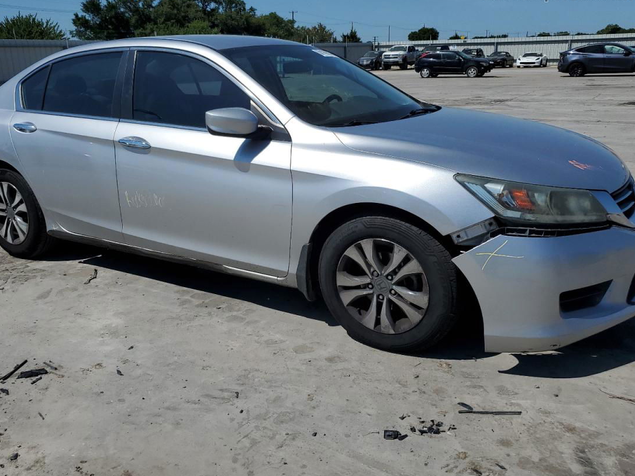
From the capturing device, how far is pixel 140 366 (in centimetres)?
351

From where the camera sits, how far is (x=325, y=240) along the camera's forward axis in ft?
12.0

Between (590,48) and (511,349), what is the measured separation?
31.6m

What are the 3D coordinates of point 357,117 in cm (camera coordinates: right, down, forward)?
(24, -71, 393)

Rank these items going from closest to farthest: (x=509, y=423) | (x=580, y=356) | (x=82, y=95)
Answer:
1. (x=509, y=423)
2. (x=580, y=356)
3. (x=82, y=95)

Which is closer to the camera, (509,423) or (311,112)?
(509,423)

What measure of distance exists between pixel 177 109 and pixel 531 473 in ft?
9.35

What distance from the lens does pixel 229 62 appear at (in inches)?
155

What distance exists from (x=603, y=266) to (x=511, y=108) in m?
13.9

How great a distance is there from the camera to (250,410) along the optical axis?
121 inches

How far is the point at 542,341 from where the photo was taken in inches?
123

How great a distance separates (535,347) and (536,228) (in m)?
0.56

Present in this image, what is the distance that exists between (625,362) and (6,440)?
3.00m

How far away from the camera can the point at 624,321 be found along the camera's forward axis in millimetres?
3362

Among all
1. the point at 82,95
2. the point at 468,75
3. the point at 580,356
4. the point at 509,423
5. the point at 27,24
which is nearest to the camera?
the point at 509,423

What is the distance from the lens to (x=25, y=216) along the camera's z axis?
16.4 ft

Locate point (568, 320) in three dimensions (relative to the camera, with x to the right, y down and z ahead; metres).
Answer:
(1.18, 0.38, 3.15)

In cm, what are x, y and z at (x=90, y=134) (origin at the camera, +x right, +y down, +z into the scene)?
(-152, -69, 437)

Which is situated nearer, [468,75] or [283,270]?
[283,270]

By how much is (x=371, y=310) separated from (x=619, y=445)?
1.31 meters

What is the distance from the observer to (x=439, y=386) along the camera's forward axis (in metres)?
3.25

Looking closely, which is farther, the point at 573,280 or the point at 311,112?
the point at 311,112

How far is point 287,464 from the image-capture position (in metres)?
2.68
